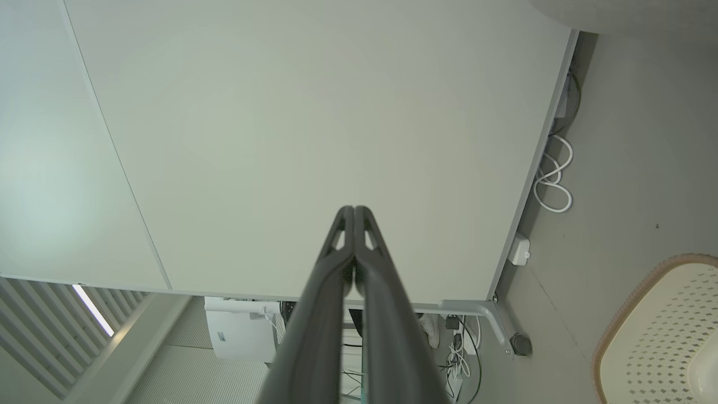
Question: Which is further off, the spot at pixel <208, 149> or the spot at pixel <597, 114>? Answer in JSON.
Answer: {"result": "spot at pixel <208, 149>"}

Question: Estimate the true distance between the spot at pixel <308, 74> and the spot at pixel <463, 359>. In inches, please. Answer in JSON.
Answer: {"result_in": 57.6}

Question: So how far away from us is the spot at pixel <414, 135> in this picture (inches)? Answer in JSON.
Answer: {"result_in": 27.7}

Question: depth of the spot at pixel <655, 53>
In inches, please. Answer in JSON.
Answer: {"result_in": 18.2}

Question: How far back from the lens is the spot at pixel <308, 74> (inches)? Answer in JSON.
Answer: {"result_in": 25.2}

